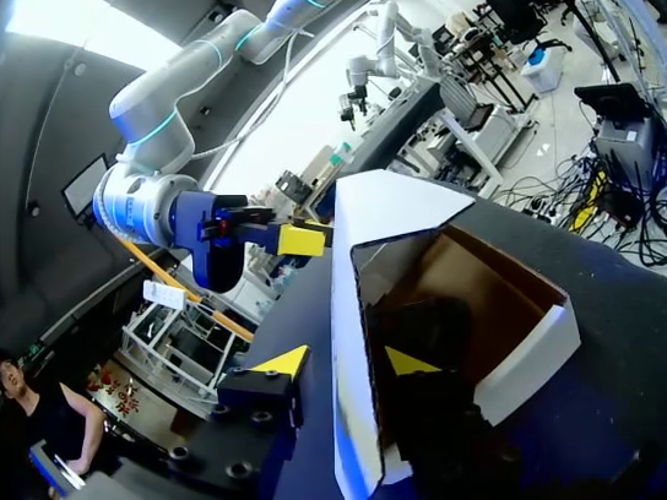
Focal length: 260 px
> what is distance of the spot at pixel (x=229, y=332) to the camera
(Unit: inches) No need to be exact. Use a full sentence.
Looking through the camera, the spot at pixel (x=229, y=332) is about 139 inches away.
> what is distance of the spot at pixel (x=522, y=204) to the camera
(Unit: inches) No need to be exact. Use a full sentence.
Looking through the camera, the spot at pixel (x=522, y=204) is about 44 inches away.
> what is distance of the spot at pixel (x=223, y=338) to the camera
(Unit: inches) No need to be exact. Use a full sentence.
Looking through the camera, the spot at pixel (x=223, y=338) is about 133 inches away.
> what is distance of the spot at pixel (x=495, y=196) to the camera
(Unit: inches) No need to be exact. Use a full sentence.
Looking through the camera, the spot at pixel (x=495, y=196) is about 54 inches away.
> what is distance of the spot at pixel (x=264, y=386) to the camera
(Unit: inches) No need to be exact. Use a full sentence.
Looking through the camera, the spot at pixel (x=264, y=386) is about 3 inches away.
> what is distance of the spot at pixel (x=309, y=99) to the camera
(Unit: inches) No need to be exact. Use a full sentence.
Looking through the camera, the spot at pixel (x=309, y=99) is about 168 inches away.
